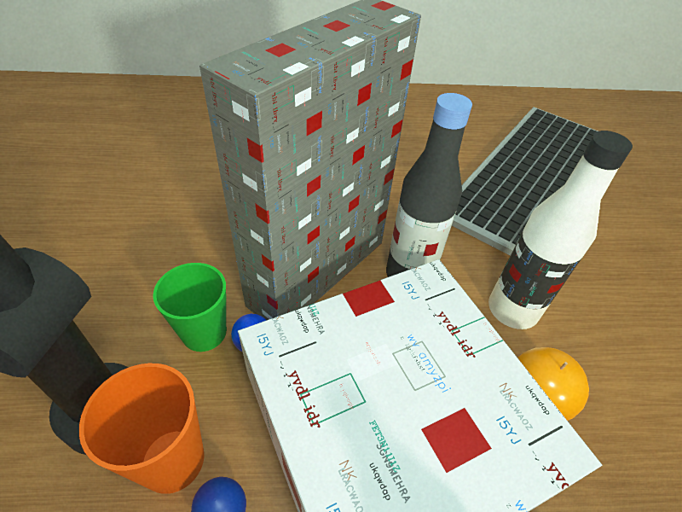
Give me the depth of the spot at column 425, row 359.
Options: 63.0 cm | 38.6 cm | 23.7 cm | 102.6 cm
38.6 cm
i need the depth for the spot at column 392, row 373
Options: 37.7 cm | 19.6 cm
37.7 cm
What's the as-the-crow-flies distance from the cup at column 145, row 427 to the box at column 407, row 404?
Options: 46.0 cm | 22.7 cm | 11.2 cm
22.7 cm
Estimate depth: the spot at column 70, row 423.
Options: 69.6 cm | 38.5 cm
38.5 cm
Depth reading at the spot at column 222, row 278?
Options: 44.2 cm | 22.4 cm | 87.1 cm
44.2 cm
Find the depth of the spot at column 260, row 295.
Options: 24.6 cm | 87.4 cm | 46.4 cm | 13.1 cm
46.4 cm
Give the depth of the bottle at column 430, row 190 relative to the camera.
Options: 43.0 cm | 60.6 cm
43.0 cm
